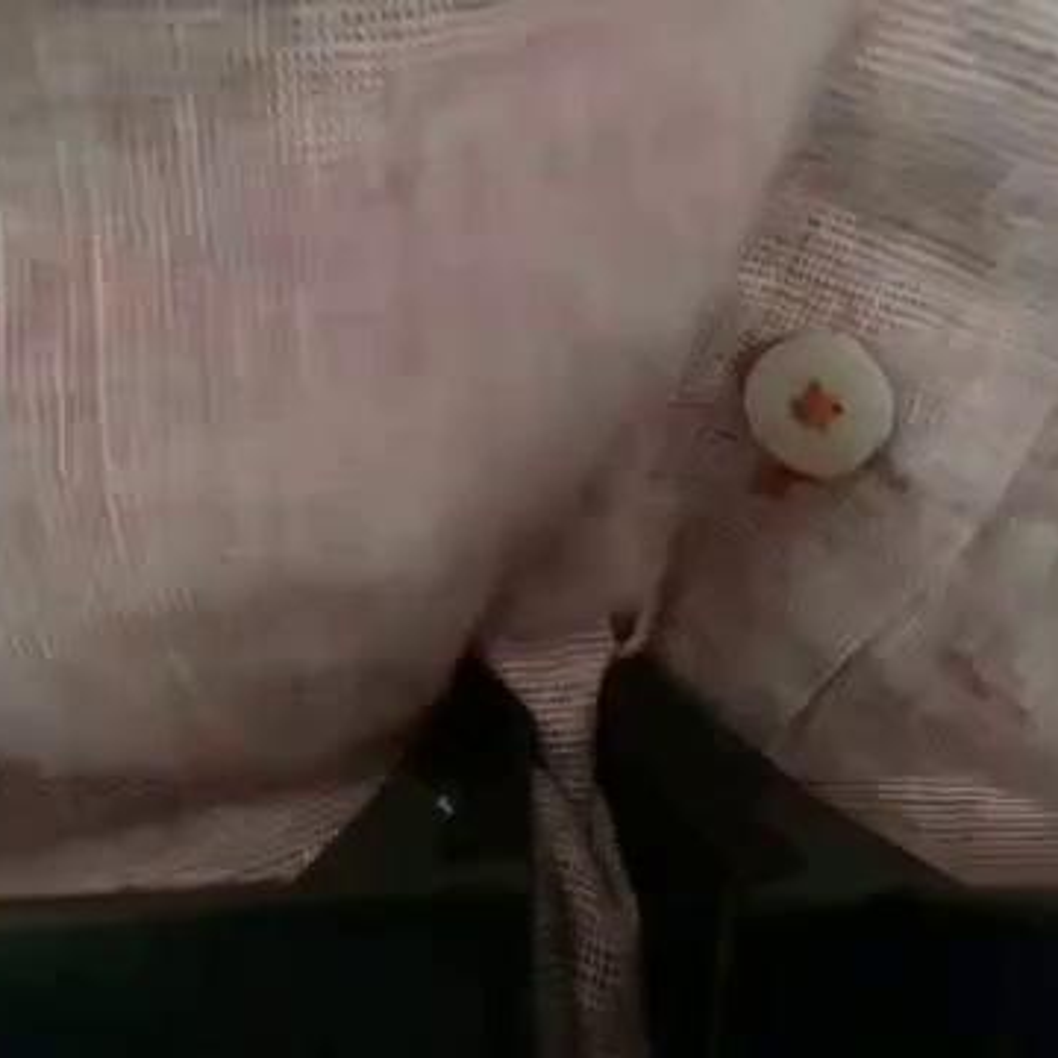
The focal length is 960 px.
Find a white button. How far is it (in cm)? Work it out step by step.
Location: (821, 407)
Opposite edges: (767, 351), (871, 455)
Apparent size = √((871 - 767)² + (455 - 351)²) = 147 px
Actual size ≈ 1.7 cm
Depth = focal length · actual size / apparent size = 960 · 1.7 / 147 = 11.1 cm
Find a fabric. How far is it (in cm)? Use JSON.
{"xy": [157, 339], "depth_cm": 10.9}
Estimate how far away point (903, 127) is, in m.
0.115
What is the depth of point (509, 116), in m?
0.112
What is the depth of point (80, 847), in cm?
10.9
